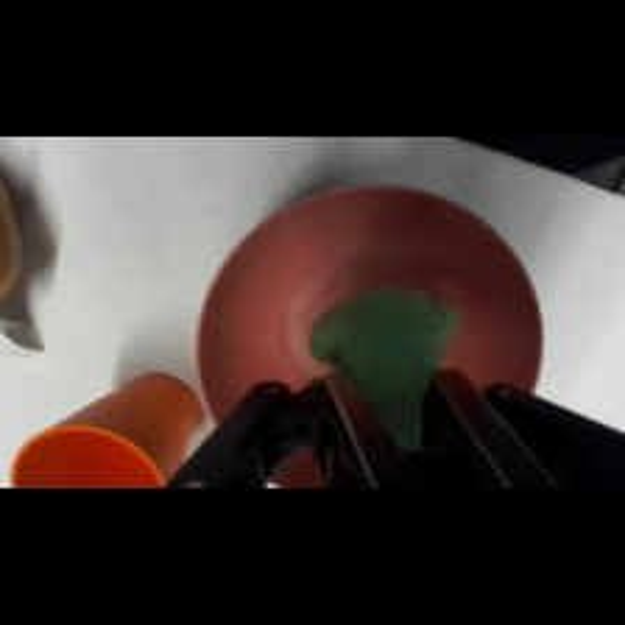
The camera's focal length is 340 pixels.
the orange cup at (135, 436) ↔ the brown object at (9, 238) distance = 131mm
